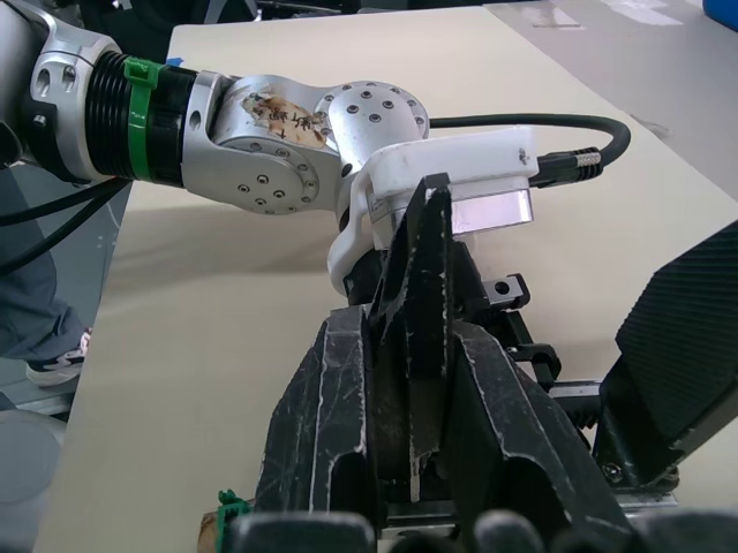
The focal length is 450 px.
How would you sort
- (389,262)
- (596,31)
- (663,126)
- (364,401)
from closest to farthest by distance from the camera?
(364,401) < (389,262) < (663,126) < (596,31)

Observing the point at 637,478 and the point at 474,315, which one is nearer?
the point at 637,478

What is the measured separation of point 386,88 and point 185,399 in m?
0.17

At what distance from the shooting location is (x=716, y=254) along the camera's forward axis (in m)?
0.08

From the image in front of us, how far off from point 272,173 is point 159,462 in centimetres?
13.0

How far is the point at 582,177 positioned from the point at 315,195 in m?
0.12

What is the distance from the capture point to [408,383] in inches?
2.89

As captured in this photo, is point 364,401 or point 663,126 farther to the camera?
point 663,126

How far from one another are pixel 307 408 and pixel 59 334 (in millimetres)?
1185

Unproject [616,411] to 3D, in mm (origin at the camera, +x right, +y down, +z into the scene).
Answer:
(60, 34, 116)

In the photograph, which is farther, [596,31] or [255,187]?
[596,31]

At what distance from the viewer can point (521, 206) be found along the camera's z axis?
0.393 feet

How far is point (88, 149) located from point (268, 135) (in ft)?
0.27

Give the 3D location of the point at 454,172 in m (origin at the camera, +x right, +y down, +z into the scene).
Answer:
(0.019, -0.027, 0.115)

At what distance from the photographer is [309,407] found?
0.06 meters

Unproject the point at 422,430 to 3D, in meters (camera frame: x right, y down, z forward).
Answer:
(0.007, 0.026, 0.077)

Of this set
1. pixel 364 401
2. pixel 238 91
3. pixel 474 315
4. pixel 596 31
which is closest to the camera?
pixel 364 401

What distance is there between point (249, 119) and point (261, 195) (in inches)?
1.39

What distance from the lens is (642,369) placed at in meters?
0.10

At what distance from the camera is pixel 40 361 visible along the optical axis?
1.04m

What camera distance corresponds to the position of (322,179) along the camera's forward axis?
0.686ft

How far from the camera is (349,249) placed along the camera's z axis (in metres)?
0.17

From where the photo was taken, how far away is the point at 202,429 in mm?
187
